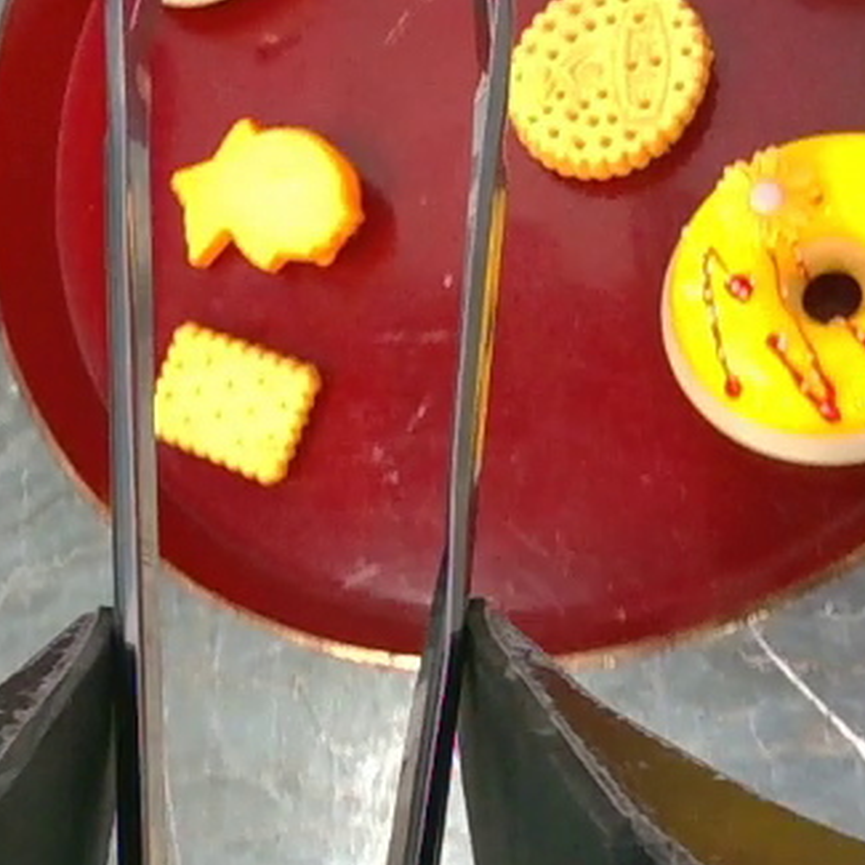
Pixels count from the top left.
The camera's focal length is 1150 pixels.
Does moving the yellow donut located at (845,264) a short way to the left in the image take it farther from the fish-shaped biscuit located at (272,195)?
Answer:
No
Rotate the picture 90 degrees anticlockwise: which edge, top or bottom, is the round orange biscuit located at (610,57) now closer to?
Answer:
Top
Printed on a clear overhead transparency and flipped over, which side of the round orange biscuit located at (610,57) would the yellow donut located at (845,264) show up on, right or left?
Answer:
Left
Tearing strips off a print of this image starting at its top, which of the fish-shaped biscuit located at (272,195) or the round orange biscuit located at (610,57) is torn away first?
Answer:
The round orange biscuit
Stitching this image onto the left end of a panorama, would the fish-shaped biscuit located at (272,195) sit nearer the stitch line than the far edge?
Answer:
No
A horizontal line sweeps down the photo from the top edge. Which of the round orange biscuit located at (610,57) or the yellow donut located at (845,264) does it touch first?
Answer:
The round orange biscuit
